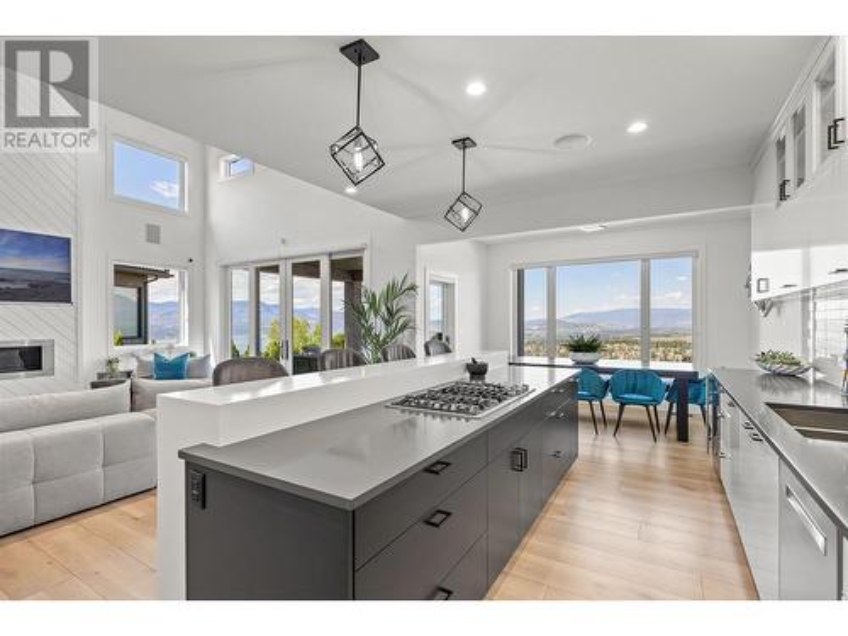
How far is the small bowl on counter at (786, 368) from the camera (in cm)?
286.9
